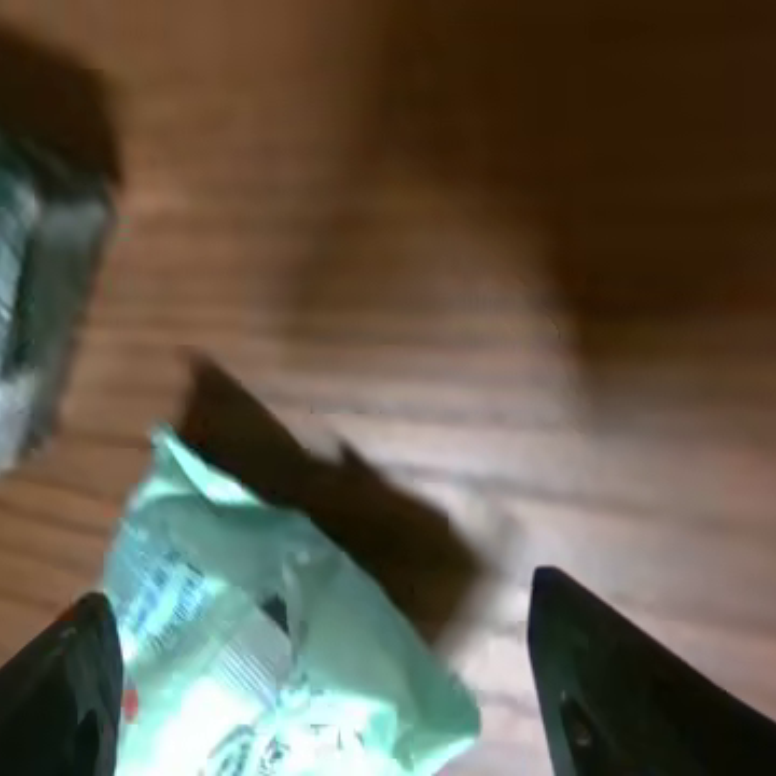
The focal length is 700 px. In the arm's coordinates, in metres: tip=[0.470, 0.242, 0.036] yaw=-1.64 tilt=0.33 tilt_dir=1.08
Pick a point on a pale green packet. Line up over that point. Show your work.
Pale green packet: pixel (289, 682)
Going straight down, the gripper lands at: (375, 499)
Gap right in the image: about -0.005 m
Gap up in the image: about -0.016 m
Image right, in the arm's axes = (cos(yaw), sin(yaw)) = (cos(-1.64), sin(-1.64)) = (-0.069, -0.998)
Image up, in the arm's axes = (-sin(yaw), cos(yaw)) = (0.998, -0.069)
Move = gap right * image right + gap up * image up = -0.005 * (-0.069, -0.998) + (-0.016) * (0.998, -0.069) = (-0.016, 0.006) m
Goal = tip + move = (0.470, 0.242) + (-0.016, 0.006) = (0.454, 0.248) m
Distance to move = sqrt((-0.016)^2 + 0.006^2) = 0.017 m
Lined up already (within 0.02 m)? 0.017 < 0.02, so yes
